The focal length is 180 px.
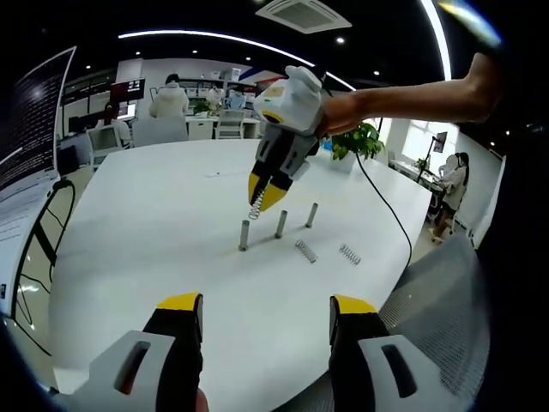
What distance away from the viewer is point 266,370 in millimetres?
149

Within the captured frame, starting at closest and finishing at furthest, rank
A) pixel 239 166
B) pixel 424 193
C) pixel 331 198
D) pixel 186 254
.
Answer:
1. pixel 186 254
2. pixel 331 198
3. pixel 239 166
4. pixel 424 193

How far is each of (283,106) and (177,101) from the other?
2.464 m

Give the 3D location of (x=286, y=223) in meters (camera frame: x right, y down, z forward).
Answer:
(0.036, 0.021, 0.406)

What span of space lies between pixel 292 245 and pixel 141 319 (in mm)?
290

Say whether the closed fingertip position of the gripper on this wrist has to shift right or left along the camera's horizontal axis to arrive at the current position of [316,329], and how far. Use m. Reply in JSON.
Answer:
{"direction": "right", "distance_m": 0.060}

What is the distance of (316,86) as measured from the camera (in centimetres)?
15.5

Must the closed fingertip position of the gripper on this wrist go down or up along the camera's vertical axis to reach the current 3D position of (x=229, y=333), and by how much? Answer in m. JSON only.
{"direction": "down", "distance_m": 0.088}

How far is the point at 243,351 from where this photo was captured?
167mm

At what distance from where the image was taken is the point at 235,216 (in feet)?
1.298

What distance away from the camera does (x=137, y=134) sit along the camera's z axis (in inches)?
34.69

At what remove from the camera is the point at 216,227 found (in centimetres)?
35.4

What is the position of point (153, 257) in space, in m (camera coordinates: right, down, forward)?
(-0.197, 0.072, 0.254)

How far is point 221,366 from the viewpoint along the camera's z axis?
0.144 meters

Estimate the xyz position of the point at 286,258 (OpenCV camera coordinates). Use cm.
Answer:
(3.0, 7.9, 31.4)

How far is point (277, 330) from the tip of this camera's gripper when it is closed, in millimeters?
122

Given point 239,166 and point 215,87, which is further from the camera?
point 215,87

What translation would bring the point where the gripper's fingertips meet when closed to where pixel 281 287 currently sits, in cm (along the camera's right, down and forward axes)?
(1.4, 5.2, 14.4)

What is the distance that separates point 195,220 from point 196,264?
0.123 m

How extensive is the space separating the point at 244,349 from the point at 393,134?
611.9 centimetres

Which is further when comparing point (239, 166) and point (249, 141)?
point (249, 141)

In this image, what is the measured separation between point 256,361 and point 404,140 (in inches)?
237.00

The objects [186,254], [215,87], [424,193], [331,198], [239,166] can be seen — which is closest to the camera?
[186,254]

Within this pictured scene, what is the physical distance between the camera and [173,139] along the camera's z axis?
3.686 feet

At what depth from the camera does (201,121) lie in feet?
8.239

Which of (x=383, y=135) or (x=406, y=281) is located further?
(x=383, y=135)

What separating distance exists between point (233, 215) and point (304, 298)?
236mm
